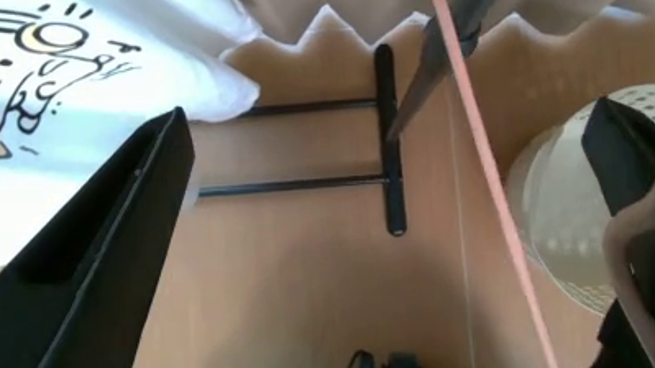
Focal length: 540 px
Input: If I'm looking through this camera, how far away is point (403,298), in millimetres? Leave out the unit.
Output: 1155
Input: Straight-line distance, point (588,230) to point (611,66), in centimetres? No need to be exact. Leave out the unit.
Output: 37
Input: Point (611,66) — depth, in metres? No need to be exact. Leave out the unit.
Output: 1.16
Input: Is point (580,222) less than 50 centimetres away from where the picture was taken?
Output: no
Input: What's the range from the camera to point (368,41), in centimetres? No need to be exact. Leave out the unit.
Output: 113
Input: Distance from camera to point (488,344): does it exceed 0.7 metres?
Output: yes
